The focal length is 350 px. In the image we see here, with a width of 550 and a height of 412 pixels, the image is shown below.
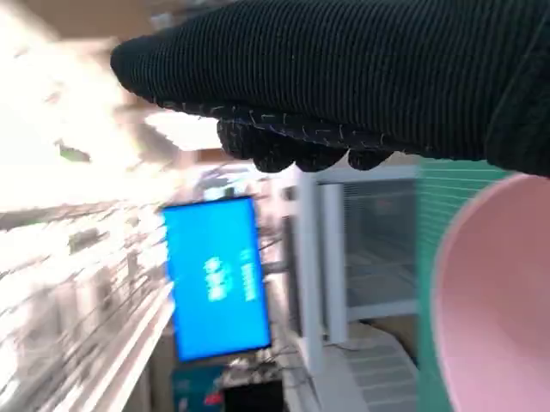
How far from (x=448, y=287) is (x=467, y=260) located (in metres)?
0.021

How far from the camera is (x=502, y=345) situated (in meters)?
0.205

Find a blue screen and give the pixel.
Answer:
(216, 287)

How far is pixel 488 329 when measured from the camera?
0.685 feet

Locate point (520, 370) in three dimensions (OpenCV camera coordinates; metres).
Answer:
(0.142, 0.095, 0.199)

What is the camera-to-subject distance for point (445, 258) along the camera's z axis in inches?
8.28

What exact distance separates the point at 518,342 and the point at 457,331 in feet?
0.104

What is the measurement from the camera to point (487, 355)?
206 millimetres

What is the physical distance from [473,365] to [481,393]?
15 millimetres

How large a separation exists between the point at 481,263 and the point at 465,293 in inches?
0.85

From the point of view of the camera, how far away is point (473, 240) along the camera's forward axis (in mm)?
205

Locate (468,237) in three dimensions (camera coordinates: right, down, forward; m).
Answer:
(0.116, 0.019, 0.204)

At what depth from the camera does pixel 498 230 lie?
200mm

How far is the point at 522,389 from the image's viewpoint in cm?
19.6

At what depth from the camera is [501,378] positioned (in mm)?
201
